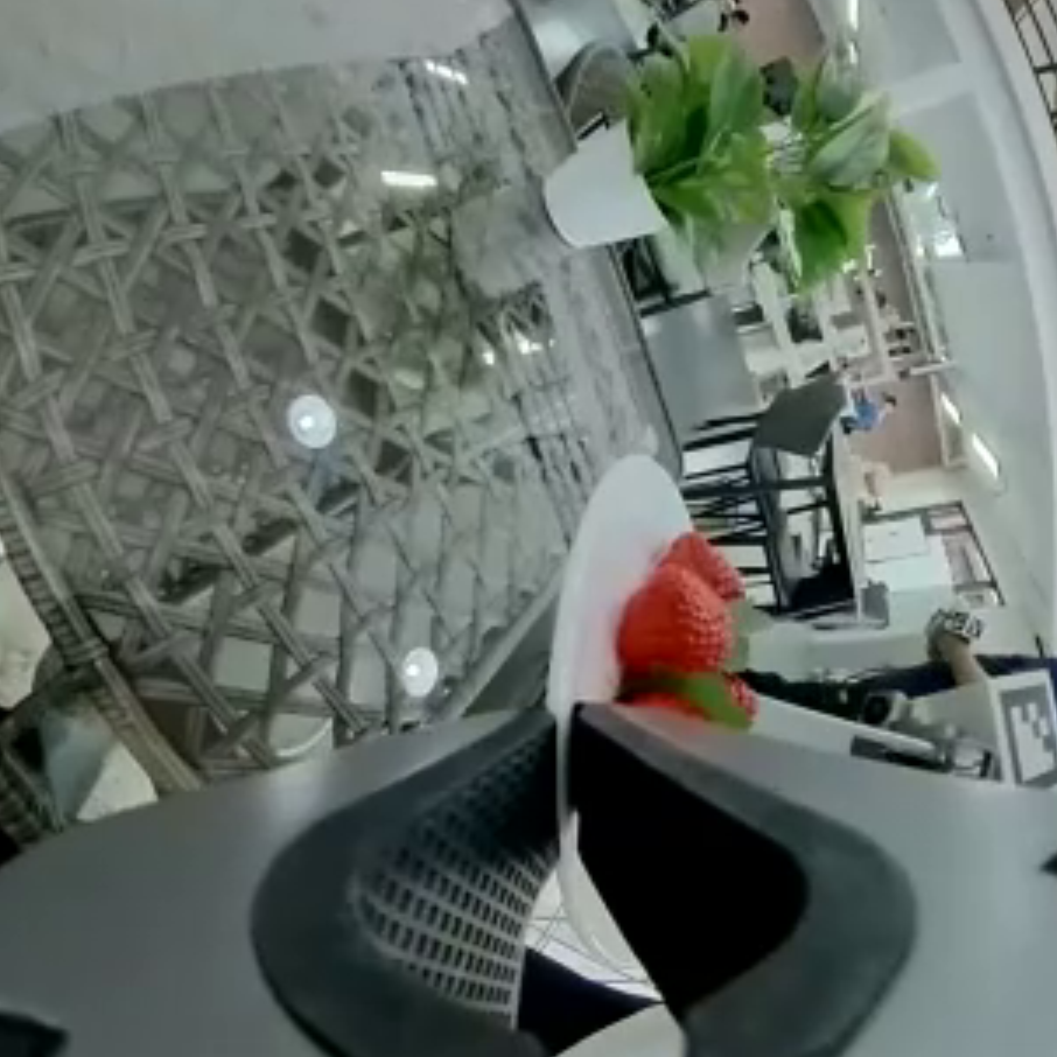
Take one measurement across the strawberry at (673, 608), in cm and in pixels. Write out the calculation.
Real size ~ 2.9 cm
Endpoints: (671, 564), (676, 669)
Size in pixels = sqrt((676 - 671)**2 + (669 - 564)**2) = 105 px
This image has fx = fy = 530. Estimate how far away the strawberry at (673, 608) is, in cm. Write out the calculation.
Depth = focal length * real size / size in pixels = 530 * 2.9 / 105 = 14.6 cm
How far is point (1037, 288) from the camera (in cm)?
315.5
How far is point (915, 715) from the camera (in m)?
0.224
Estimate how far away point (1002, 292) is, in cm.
345.8
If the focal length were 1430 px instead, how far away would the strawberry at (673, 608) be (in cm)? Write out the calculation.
Depth = focal length * real size / size in pixels = 1430 * 2.9 / 105 = 39.5 cm
